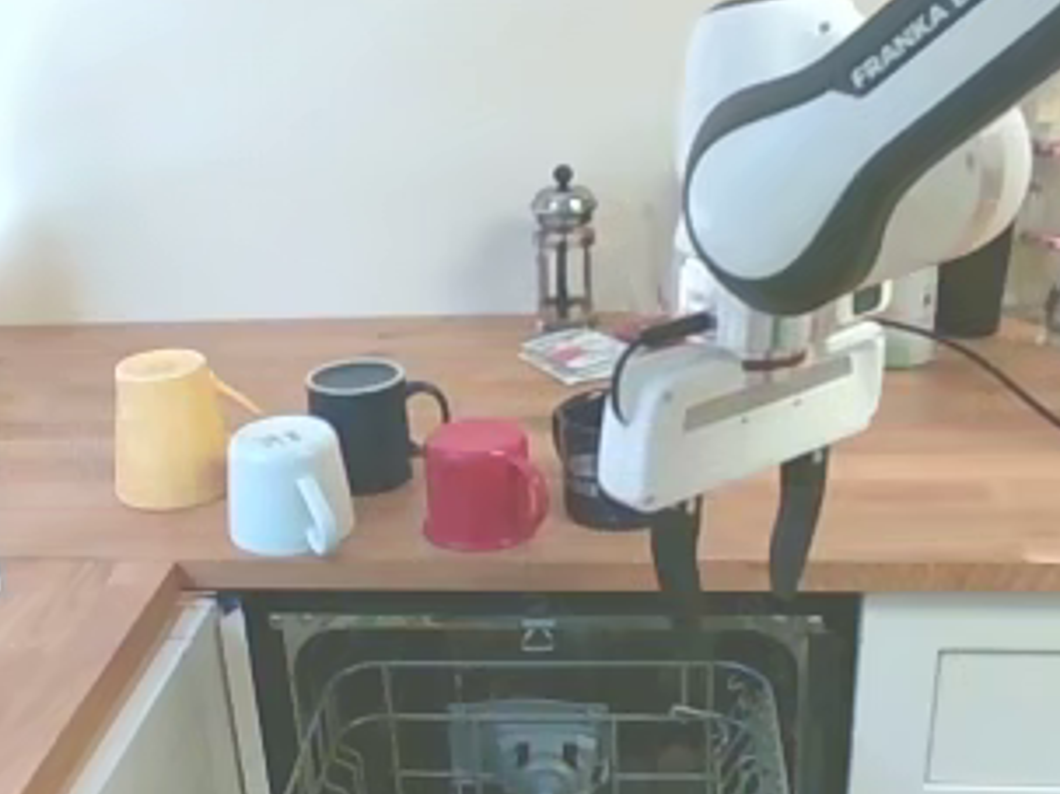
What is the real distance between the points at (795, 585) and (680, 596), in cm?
9.7
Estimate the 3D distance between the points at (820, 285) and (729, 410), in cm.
17.1
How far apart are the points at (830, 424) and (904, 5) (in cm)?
31.9
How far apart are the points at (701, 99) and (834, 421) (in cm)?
21.8
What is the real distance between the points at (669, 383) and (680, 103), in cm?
14.6
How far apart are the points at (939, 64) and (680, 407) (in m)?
0.241
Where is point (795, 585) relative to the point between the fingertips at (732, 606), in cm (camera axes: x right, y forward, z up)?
4.1, 1.2, 1.2
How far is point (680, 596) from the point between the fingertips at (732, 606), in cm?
5.8
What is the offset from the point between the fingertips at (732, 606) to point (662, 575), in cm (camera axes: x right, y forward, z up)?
-4.9, -3.6, 2.1
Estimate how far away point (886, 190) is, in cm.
56.1
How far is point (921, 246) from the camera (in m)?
0.622
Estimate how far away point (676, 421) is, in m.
0.734
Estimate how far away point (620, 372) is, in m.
0.720
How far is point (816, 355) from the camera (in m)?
0.783
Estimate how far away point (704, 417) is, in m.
0.750
